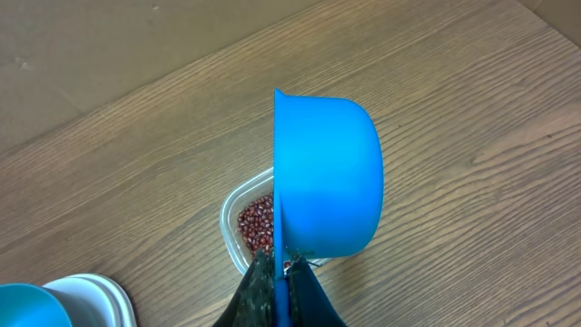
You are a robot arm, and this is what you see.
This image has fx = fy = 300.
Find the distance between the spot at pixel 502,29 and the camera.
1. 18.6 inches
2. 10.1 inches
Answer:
1
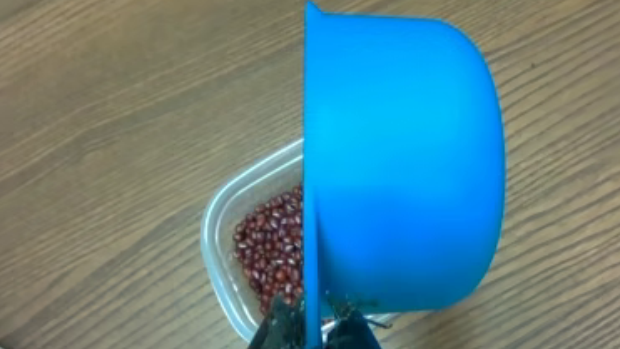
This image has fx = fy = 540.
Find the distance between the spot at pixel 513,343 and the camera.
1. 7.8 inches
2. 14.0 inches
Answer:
2
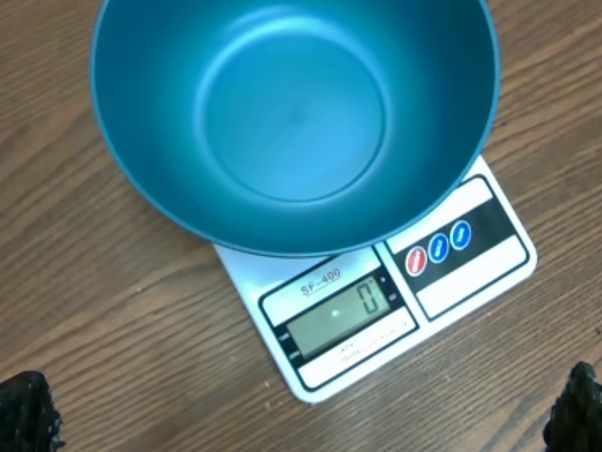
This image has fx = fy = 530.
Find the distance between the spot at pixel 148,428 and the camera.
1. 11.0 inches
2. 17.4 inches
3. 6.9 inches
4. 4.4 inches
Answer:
1
